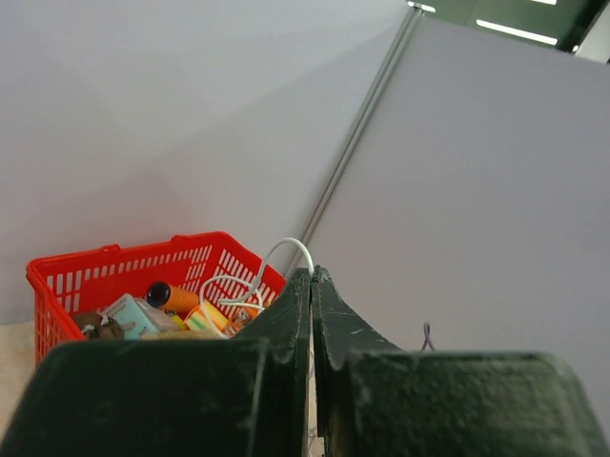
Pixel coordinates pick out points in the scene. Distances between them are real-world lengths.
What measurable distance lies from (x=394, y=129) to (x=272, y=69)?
1.268 feet

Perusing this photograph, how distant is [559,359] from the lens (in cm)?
76.9

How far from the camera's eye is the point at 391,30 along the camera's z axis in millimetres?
981

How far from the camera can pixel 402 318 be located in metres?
1.012

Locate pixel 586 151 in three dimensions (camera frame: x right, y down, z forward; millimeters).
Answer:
(556, -155, 739)

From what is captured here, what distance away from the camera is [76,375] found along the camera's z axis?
0.032 meters

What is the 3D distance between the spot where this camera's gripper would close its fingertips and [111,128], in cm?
67.1

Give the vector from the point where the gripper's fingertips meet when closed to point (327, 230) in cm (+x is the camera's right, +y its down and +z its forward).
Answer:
(5.5, -1.4, 104.1)

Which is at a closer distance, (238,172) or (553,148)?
(553,148)

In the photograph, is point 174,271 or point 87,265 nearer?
point 87,265

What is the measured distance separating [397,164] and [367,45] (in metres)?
0.318

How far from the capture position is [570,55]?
2.504 ft

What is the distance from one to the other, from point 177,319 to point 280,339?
32.10 inches

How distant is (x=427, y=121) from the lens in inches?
37.96

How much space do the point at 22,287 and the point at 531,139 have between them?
1.104m

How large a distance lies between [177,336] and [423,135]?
75.8cm

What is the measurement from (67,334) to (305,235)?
804 millimetres

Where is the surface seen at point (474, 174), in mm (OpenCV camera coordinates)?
(392, -130, 885)

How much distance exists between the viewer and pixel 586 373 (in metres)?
0.739

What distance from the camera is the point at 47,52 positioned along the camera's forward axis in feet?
1.833

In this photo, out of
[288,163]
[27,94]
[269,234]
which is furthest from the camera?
[269,234]

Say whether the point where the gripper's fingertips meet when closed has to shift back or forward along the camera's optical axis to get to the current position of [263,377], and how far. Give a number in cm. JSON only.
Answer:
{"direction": "back", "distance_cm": 11.1}

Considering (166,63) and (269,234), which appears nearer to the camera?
(166,63)

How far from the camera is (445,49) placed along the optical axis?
3.064 feet

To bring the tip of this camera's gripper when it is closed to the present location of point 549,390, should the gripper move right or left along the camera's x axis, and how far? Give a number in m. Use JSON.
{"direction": "right", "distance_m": 0.019}

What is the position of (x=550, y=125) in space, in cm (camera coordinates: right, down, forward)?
(51.0, -22.1, 78.1)

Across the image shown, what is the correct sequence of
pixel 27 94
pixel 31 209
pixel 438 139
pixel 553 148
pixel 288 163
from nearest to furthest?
1. pixel 27 94
2. pixel 31 209
3. pixel 553 148
4. pixel 438 139
5. pixel 288 163
